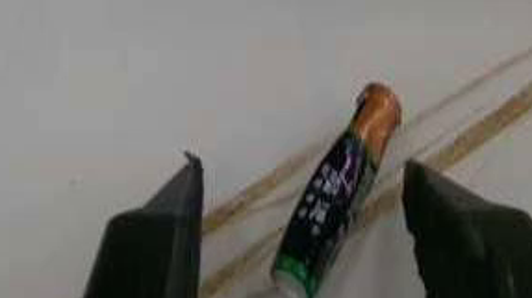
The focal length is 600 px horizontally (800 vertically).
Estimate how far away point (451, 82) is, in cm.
15.3
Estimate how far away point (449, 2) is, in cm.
16.6
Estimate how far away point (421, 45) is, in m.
0.160
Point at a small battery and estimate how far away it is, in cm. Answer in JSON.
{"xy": [334, 195], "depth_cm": 13.0}
